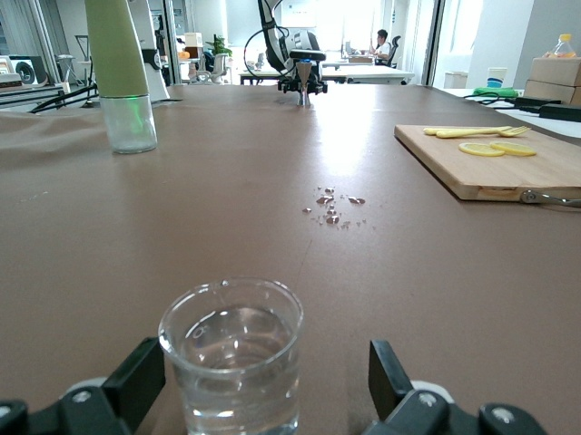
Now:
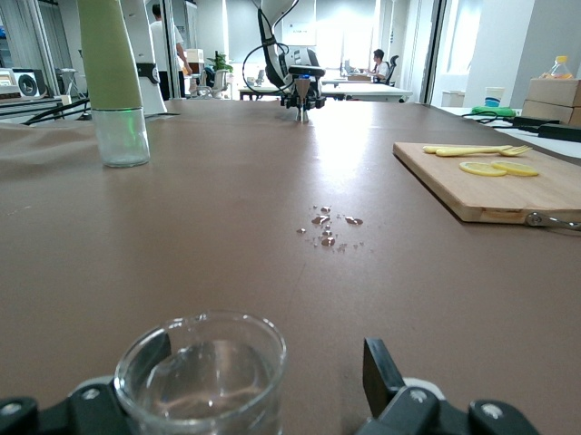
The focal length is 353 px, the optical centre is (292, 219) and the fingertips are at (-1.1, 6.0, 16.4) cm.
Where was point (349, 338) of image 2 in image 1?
[353, 303]
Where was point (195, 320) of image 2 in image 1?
[219, 285]
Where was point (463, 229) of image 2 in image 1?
[461, 207]
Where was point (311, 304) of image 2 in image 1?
[319, 274]
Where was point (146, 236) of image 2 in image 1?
[160, 218]
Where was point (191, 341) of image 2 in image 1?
[217, 304]
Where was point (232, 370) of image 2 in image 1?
[255, 329]
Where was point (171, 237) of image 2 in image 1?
[183, 219]
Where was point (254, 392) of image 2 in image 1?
[277, 348]
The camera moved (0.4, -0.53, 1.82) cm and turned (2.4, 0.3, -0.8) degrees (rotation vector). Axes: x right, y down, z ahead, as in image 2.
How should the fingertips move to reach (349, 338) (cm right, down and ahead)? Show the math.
Same point in image 1: (353, 303)
Lens distortion: small
Without the rotation = (353, 303) rotated by (-2.4, -0.3, 0.8) degrees = (350, 320)
Parallax in y = 320 - 338 = -18 px
Pixels from centre = 320 - 219 = 101 px
Depth = (focal length * move down - pixels from centre * move ahead) / parallax = (353 * (-0.53) - 101 * 1.82) / (-18) = (-187.09 - 183.82) / (-18) = -370.91 / (-18) = 20.6 cm
Right of the camera = (x - centre x) * depth / focal length = (349 - 292) * 20.6 / 353 = 3.3 cm
Down from the camera = (y - centre y) * depth / focal length = (338 - 219) * 20.6 / 353 = 6.9 cm
Offset = (right, down, depth) - fingertips = (3.3, 6.9, 20.6) - (-1.1, 6.0, 16.4) = (4.4, 0.9, 4.2) cm
Would closing now pinch that exact spot? no
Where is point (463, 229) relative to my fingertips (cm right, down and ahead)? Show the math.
Same point in image 1: (461, 207)
Lens distortion: small
Without the rotation = (461, 207) rotated by (-2.4, -0.3, 0.8) degrees = (459, 224)
Parallax in y = 224 - 229 = -5 px, too small to triangulate
Estimated depth ≈ 33.5 cm
Right of the camera = (x - centre x) * depth / focal length = (463 - 292) * 33.5 / 353 = 16.2 cm
Down from the camera = (y - centre y) * depth / focal length = (229 - 219) * 33.5 / 353 = 0.9 cm
Offset = (right, down, depth) - fingertips = (16.2, 0.9, 33.5) - (-1.1, 6.0, 16.4) = (17.3, -5.1, 17.1) cm
Would closing now pinch that exact spot? no
